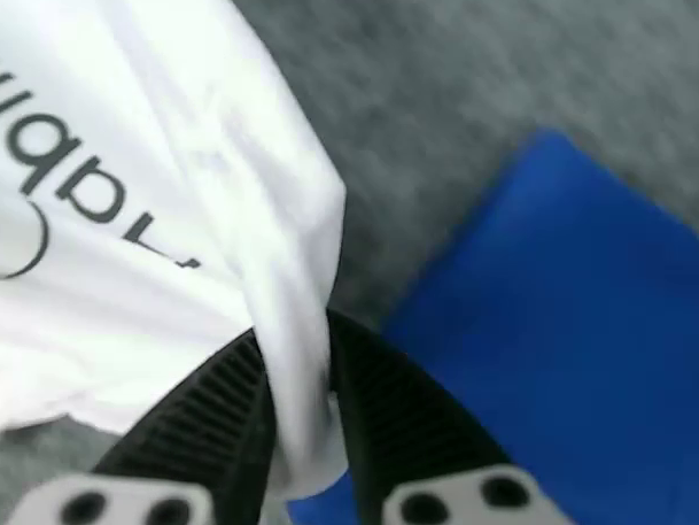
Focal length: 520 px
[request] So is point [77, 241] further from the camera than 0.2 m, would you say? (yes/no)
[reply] No
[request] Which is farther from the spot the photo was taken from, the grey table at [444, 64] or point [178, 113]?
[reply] the grey table at [444, 64]
